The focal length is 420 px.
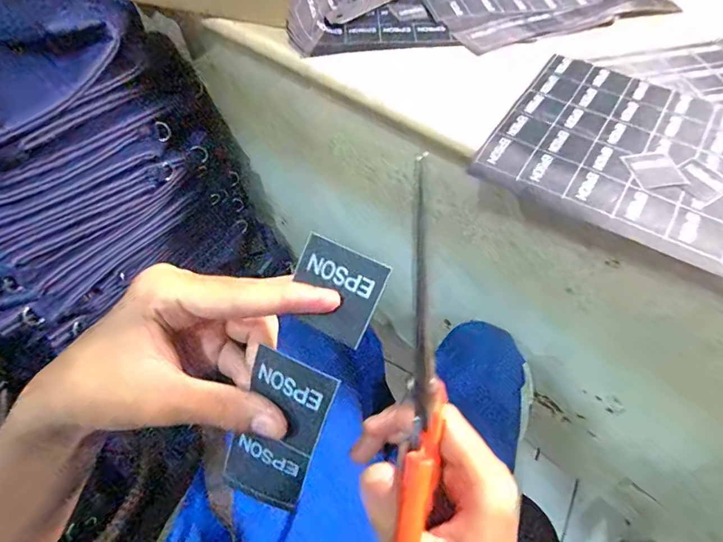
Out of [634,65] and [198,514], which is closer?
[198,514]

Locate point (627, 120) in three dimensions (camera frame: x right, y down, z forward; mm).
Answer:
(254, -144, 405)

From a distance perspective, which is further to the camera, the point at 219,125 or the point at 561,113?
the point at 219,125

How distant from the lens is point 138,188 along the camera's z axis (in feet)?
1.91

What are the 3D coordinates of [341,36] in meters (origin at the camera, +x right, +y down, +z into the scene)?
(-0.023, -0.271, 0.489)

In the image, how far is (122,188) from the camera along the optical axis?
1.856 ft

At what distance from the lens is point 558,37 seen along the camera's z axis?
0.48 meters

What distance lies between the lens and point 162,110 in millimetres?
601

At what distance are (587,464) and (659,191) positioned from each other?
2.464 feet

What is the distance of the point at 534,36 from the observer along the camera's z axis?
0.48 metres

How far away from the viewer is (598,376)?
0.63 m

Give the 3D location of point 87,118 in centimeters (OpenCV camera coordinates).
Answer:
(-34.9, -19.5, 54.1)

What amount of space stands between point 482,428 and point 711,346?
287mm

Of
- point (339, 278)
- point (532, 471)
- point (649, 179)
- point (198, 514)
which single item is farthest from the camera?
point (532, 471)

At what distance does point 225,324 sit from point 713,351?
567mm

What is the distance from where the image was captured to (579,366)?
25.87 inches

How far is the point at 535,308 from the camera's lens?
28.64 inches

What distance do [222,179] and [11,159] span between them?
0.27m

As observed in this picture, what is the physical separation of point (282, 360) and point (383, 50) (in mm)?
408

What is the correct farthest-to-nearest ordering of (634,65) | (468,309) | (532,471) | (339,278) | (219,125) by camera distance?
(532,471), (468,309), (219,125), (634,65), (339,278)

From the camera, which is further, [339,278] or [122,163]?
[122,163]

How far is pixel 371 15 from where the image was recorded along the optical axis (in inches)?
20.06

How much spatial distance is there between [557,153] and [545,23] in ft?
0.73
